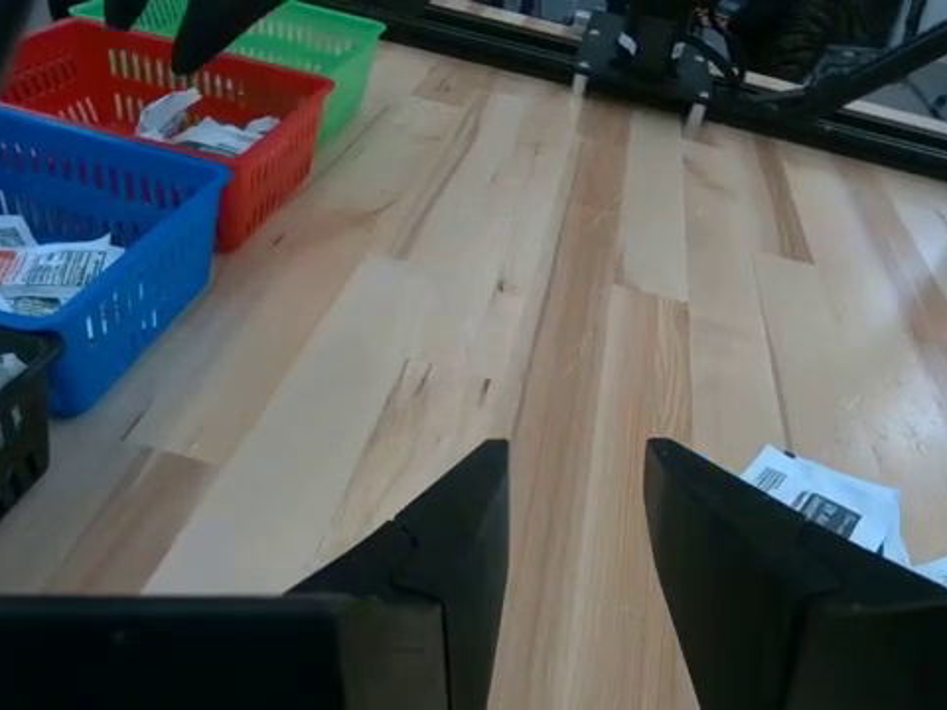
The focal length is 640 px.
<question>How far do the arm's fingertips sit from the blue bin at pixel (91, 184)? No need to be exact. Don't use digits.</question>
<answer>Twenty-eight centimetres.</answer>
